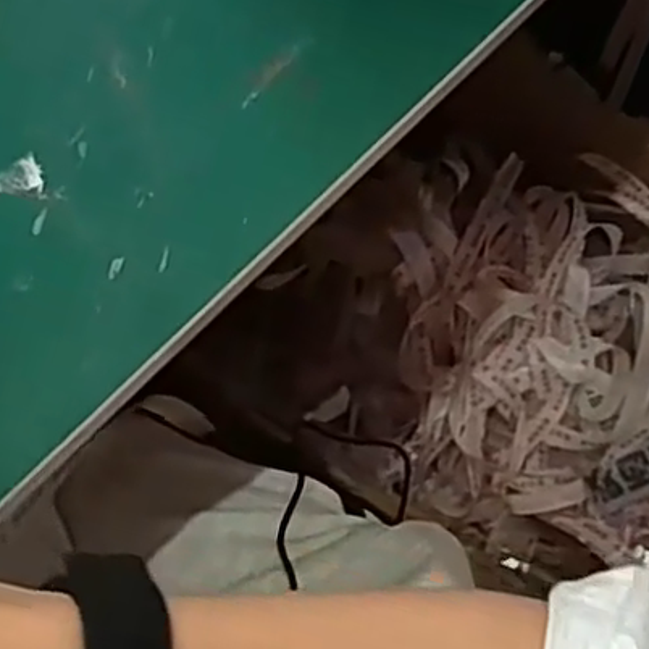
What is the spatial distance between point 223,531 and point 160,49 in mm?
262

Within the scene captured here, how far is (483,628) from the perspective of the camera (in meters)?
0.27

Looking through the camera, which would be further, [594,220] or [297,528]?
[594,220]

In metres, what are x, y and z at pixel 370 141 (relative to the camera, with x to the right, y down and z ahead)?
(0.016, -0.066, 0.328)

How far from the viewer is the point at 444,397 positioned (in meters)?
0.79

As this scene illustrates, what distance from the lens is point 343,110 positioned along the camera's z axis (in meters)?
0.33

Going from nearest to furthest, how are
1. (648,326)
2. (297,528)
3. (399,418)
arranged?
1. (297,528)
2. (648,326)
3. (399,418)

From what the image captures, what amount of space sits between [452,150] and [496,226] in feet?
0.47

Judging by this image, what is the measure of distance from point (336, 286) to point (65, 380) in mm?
546

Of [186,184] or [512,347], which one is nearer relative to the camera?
[186,184]

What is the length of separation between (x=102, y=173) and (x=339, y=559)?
0.24m

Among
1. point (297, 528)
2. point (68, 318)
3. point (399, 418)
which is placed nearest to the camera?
point (68, 318)

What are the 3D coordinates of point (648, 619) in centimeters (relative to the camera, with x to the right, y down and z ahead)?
(8.9, 8.1, 27.8)

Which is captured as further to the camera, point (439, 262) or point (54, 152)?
point (439, 262)

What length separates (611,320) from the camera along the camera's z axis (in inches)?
33.46

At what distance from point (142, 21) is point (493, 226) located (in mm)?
523

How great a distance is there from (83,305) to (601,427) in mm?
592

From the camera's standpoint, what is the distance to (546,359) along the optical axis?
2.565 feet

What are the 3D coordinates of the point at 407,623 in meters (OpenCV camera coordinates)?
(0.022, 0.080, 0.266)

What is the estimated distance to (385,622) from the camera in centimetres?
26.4

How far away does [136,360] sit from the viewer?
0.31 metres

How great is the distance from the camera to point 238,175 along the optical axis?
1.056 feet

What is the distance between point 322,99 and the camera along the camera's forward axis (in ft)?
1.08
